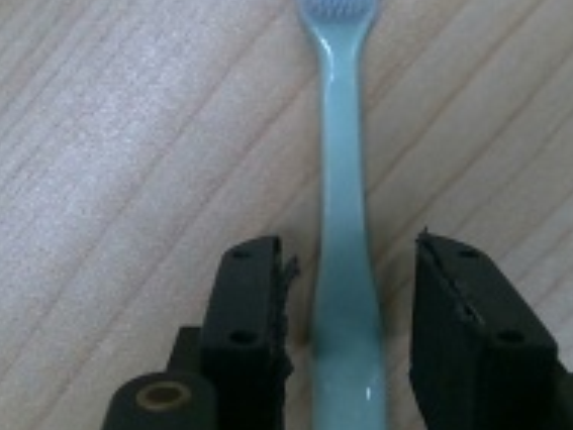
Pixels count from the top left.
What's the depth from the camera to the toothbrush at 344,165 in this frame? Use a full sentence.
Relative to the camera, the toothbrush at 344,165 sits at a depth of 10.7cm.
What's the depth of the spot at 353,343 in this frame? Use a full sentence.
Relative to the camera, the spot at 353,343 sits at a depth of 10.7cm.
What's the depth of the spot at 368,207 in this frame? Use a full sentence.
Relative to the camera, the spot at 368,207 sits at a depth of 11.1cm.
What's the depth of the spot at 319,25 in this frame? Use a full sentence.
Relative to the camera, the spot at 319,25 sits at a depth of 10.3cm.
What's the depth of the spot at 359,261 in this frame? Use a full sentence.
Relative to the camera, the spot at 359,261 sits at a depth of 10.9cm.
